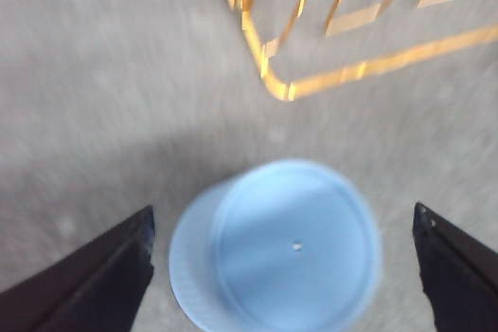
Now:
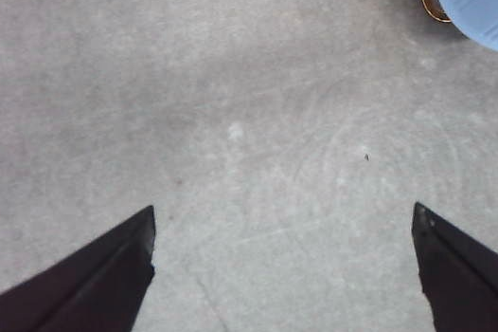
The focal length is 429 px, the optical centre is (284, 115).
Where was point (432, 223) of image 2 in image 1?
on the gripper
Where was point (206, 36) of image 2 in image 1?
[37, 126]
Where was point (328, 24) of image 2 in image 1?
[174, 106]
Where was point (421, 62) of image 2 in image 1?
[271, 135]
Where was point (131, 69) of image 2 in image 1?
out of view
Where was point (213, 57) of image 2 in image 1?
[44, 148]
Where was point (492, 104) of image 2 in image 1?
[344, 173]
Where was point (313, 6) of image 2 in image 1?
[158, 89]
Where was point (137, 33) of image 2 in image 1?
out of view
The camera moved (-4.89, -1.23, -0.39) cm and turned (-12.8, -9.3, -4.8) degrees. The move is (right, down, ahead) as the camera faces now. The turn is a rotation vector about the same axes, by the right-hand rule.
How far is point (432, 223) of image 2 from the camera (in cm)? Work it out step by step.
Same point in image 1: it moves with the camera, so can't triangulate
Depth: about 11.3 cm
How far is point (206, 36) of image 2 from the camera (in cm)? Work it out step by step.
Same point in image 1: (37, 126)
Lens distortion: small
With the camera's turn undone = (37, 126) rotated by (12.8, 9.3, 4.8) degrees = (122, 15)
Disparity in x = 122 - 206 = -84 px
Pixels from centre = 122 - 284 = -162 px
Depth = (focal length * move right - pixels from centre * move ahead) / disparity = (429 * (-4.89) - (-162) * (-0.39)) / (-84) = (-2097.81 - 63.18) / (-84) = -2160.99 / (-84) = 25.7 cm
